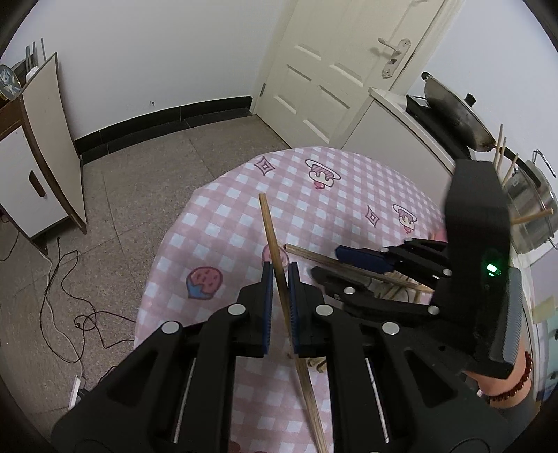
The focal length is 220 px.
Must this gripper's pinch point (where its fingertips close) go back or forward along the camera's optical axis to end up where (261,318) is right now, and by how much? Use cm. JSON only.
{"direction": "back", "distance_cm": 5.3}

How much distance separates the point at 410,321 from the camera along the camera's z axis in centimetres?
10.1

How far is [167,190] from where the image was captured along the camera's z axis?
0.971 m

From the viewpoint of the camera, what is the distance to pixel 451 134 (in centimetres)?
44.3

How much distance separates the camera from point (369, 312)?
0.119 m

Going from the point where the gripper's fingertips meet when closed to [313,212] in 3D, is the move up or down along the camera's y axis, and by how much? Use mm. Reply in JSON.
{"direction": "up", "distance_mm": 38}

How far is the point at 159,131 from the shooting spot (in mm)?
1175

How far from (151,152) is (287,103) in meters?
0.930

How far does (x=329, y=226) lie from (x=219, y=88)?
4.855 feet

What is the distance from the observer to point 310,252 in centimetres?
20.1

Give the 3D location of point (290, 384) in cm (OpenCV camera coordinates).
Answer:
(0.7, 13.2, 12.9)

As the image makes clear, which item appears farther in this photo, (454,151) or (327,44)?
(327,44)

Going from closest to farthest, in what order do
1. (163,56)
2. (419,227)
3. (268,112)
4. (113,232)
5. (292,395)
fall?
(292,395) → (419,227) → (113,232) → (163,56) → (268,112)

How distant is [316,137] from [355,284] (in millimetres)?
1262

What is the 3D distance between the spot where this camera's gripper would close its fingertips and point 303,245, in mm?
80

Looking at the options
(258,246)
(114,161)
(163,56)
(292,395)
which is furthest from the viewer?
(114,161)

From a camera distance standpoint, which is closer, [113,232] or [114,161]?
[113,232]

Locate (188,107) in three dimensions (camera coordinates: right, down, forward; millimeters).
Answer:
(-636, -733, 1250)

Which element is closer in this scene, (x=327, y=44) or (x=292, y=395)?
(x=292, y=395)

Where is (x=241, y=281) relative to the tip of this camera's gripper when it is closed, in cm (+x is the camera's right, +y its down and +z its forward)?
(-3.2, 1.9, 3.7)

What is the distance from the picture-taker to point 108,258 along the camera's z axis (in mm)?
684

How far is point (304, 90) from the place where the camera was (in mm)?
1182

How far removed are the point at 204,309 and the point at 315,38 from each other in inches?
54.54

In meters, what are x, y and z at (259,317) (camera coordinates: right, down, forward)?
(-0.009, 0.040, 0.078)

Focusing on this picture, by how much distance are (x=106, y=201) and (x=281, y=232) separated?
41.61 inches

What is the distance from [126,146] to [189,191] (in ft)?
1.909

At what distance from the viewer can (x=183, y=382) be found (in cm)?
5.2
